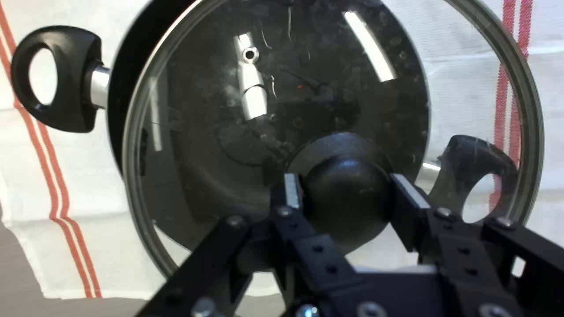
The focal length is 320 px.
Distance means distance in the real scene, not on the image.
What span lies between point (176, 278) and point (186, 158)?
12.4 cm

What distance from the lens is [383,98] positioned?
19.8 centimetres

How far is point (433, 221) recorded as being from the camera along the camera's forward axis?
121mm

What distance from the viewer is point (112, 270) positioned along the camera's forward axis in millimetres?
442

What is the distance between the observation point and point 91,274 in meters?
0.448

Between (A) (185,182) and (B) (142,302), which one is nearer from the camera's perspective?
(A) (185,182)

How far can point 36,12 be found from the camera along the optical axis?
1.125ft

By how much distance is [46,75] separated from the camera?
36.2cm

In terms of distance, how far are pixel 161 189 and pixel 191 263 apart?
0.124m

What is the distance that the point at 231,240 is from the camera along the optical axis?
4.15 inches

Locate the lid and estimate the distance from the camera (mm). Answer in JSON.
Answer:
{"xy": [326, 110], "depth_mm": 195}

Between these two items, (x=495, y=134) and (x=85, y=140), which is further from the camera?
(x=85, y=140)

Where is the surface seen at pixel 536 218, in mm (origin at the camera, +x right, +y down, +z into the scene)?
(284, 66, 361)

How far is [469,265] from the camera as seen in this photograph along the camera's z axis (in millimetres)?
90

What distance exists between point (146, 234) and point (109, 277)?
304 millimetres

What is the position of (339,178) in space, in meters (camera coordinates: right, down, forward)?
(0.027, 0.009, 0.155)

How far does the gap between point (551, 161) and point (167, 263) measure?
15.21 inches

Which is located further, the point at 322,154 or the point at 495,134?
the point at 495,134
